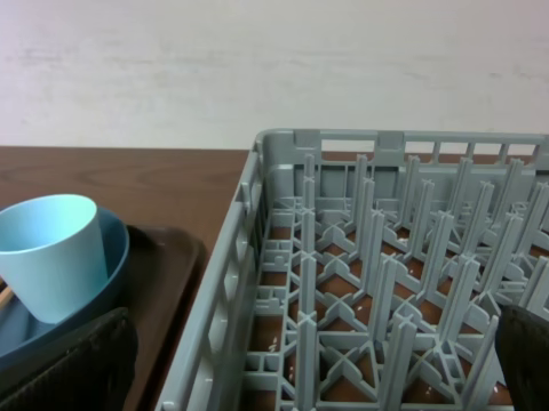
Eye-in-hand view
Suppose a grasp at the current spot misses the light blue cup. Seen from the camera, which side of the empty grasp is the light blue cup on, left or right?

Left.

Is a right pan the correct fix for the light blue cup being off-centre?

No.

